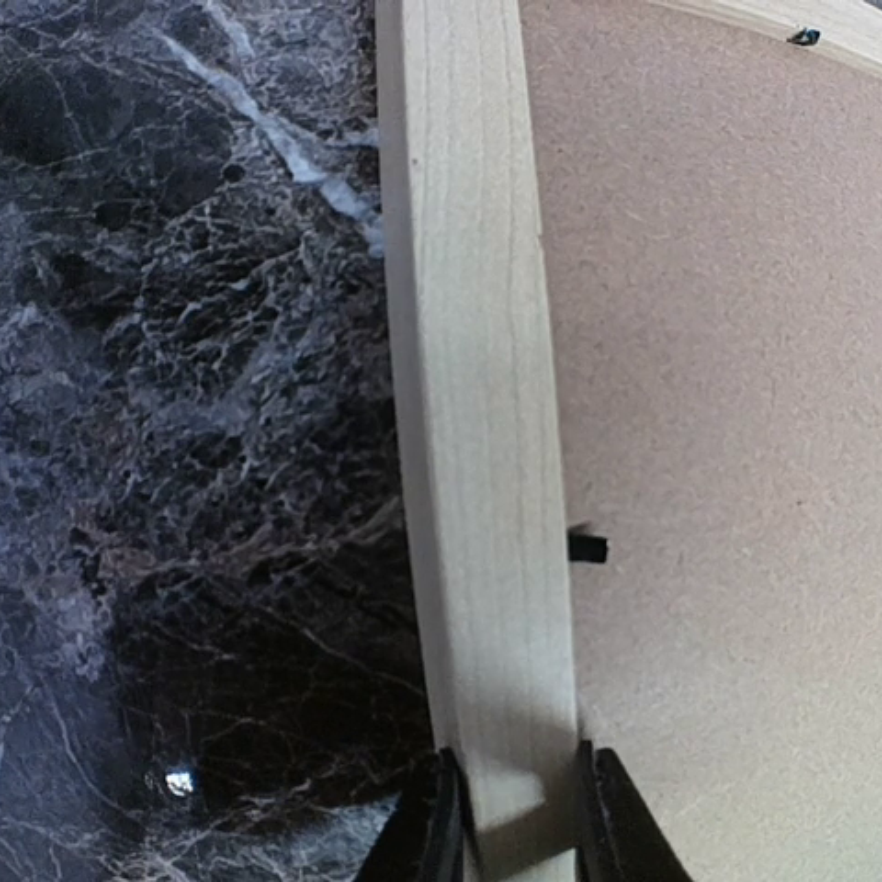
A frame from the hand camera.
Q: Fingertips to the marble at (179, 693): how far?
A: 5.9 cm
